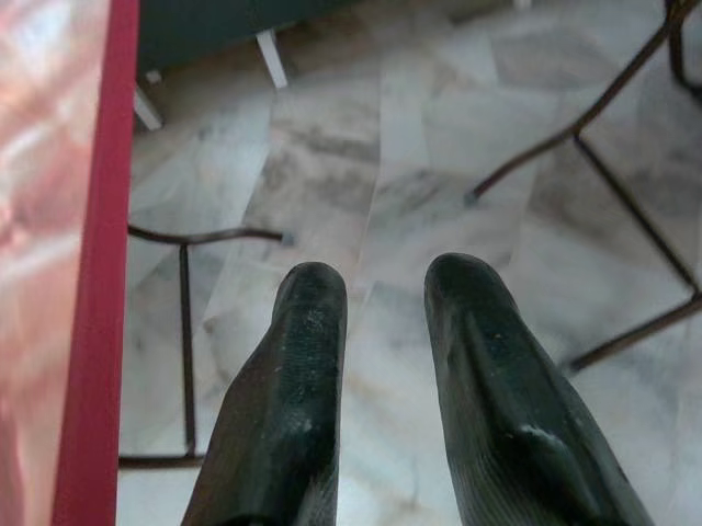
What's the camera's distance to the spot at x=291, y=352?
I'd estimate 6.4 centimeters.

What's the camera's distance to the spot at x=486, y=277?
I'd estimate 8.5 centimeters.

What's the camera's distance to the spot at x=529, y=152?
I'd estimate 85.5 centimeters.

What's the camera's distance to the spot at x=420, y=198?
I'd estimate 101.1 centimeters.

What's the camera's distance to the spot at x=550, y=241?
I'd estimate 87.6 centimeters.

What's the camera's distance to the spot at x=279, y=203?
I'd estimate 111.3 centimeters.

